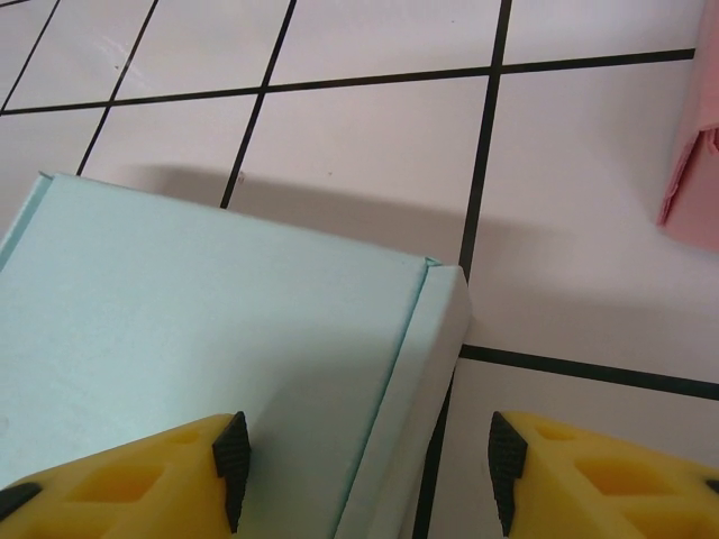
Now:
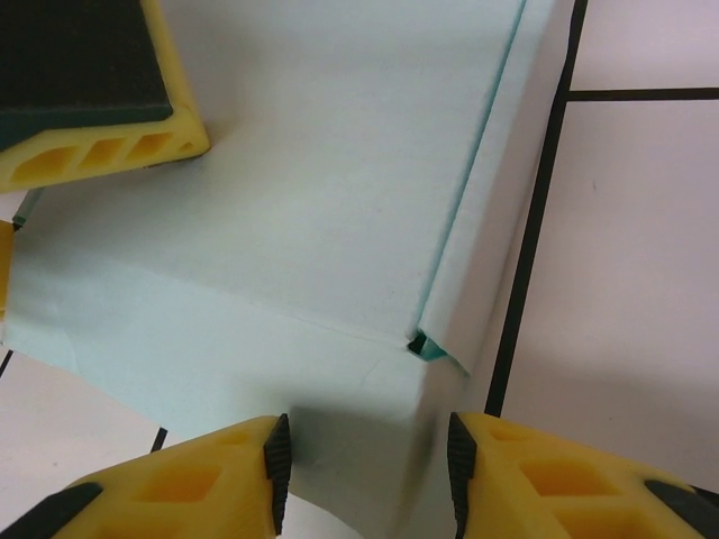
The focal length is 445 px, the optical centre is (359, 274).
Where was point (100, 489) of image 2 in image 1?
on the gripper
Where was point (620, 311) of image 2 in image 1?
out of view
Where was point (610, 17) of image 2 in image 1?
[497, 258]
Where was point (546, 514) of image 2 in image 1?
on the gripper
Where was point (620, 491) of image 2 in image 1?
on the gripper
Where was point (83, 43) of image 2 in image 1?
out of view
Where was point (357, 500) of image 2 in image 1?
out of view
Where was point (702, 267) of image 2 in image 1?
out of view
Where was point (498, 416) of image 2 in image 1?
on the gripper
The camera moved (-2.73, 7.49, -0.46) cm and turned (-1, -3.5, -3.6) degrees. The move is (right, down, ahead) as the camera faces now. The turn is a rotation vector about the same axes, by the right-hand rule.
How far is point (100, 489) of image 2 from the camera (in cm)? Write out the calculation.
In image 1: it moves with the camera, so can't triangulate
Depth ≈ 6.2 cm
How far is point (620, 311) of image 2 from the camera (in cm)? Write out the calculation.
In image 1: out of view, so can't triangulate
Depth ≈ 10.6 cm
